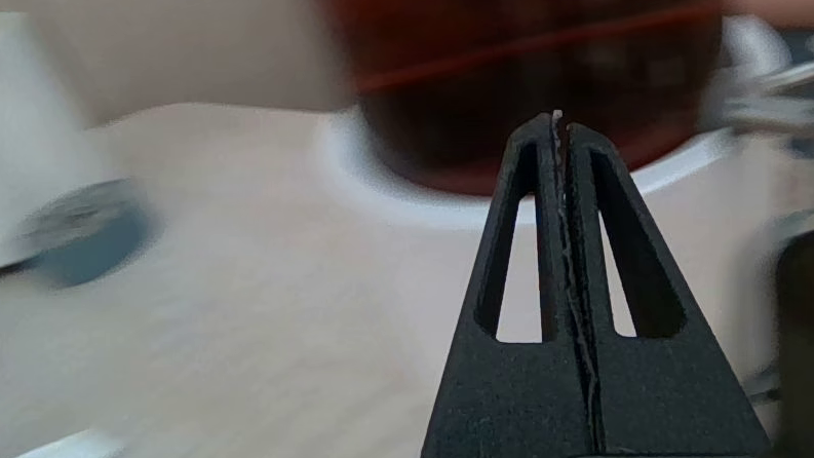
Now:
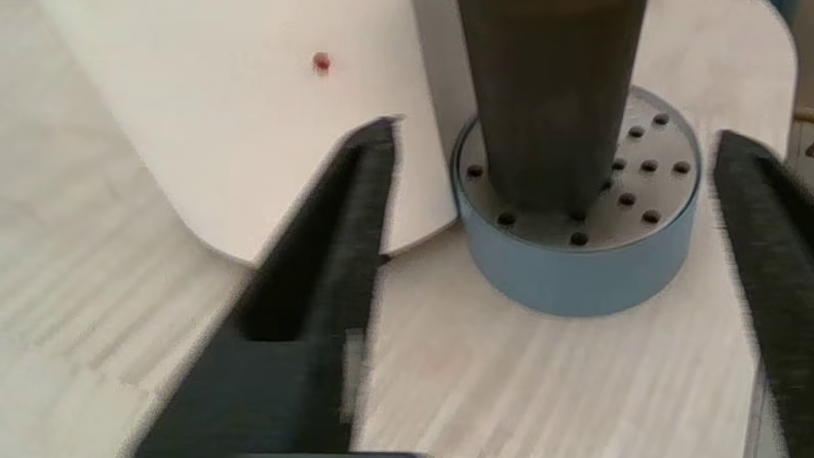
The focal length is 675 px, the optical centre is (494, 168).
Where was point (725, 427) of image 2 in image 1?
out of view
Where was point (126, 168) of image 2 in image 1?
[401, 405]
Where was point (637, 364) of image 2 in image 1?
out of view
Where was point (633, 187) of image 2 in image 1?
out of view
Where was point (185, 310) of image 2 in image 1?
out of view
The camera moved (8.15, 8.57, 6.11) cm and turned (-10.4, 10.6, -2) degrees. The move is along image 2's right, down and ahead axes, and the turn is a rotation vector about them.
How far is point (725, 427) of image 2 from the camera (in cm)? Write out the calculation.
In image 1: out of view, so can't triangulate
Depth ≈ 29.2 cm
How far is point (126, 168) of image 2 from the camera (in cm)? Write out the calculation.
In image 1: (401, 405)
Lens distortion: small
Corrected for the turn = (401, 405) rotated by (10.4, -10.6, 2) degrees = (270, 276)
Disparity in x = 270 - 126 = 144 px
Pixels from centre = 270 - 494 = -224 px
Depth = (focal length · move right - pixels from centre · move ahead) / disparity = (675 · 8.15 - (-224) · 6.11) / 144 = (5501.25 - (-1368.64)) / 144 = 6869.89 / 144 = 47.7 cm
